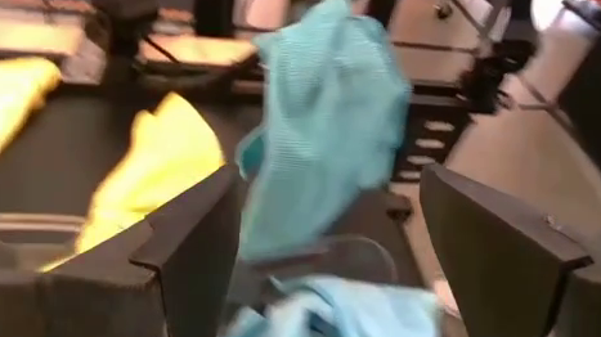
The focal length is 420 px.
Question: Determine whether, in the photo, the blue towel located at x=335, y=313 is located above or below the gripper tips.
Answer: below

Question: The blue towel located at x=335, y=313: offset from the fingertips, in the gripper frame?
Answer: 1.9 centimetres to the right, then 17.6 centimetres down, then 13.5 centimetres forward

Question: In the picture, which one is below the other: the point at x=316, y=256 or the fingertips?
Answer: the point at x=316, y=256

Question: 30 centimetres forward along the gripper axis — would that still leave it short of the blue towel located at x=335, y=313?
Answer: no

